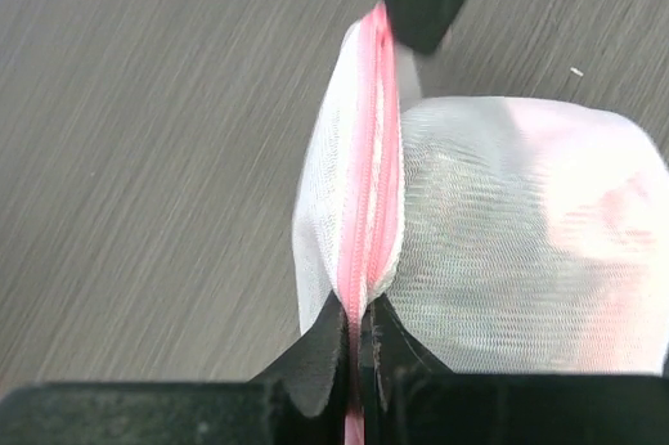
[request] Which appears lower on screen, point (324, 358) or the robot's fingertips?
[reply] point (324, 358)
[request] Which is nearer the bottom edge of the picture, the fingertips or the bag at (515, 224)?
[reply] the fingertips
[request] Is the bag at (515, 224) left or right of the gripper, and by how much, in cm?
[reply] 6.3 cm right
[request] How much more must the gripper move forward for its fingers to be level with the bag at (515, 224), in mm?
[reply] 55 mm
